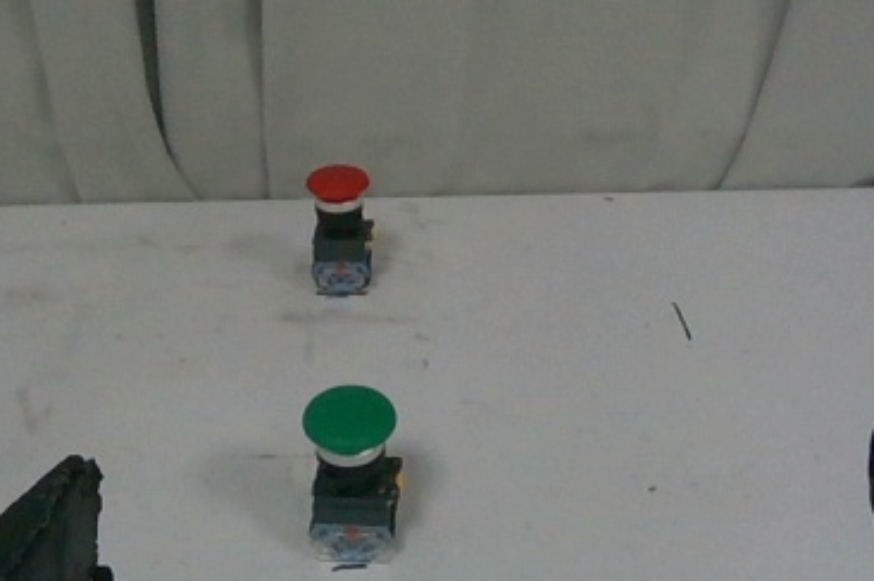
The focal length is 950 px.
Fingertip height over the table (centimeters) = 26.1
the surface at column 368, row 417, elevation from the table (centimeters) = 7.8
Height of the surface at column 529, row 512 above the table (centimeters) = 0.0
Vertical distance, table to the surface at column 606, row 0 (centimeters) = 15.2
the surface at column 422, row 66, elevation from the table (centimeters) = 11.0
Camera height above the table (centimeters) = 33.2
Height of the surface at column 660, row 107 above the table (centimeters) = 7.4
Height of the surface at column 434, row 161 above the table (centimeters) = 3.3
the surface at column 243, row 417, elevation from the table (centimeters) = 0.0
